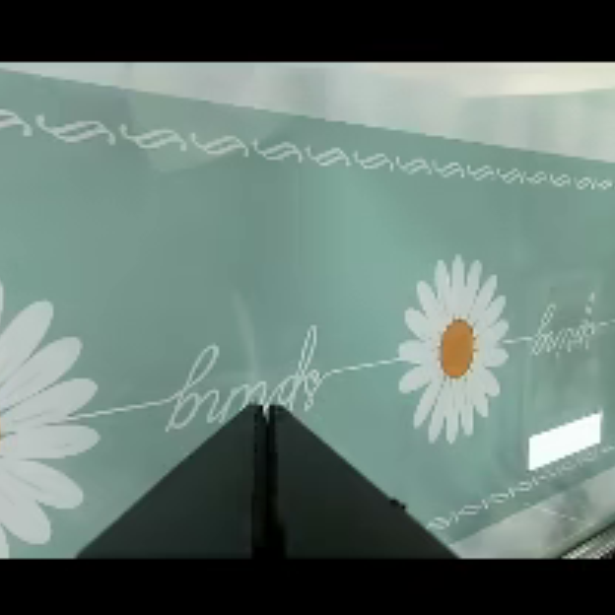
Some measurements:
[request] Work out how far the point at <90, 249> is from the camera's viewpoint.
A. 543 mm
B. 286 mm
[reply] B
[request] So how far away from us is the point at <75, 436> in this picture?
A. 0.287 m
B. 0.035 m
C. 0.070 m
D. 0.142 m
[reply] A
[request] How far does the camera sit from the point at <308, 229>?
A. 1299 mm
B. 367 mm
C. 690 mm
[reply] B
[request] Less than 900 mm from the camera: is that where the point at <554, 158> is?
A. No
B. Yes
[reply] B
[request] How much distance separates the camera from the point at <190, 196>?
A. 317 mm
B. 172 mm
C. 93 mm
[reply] A
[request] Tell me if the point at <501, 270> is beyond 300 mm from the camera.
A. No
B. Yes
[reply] B
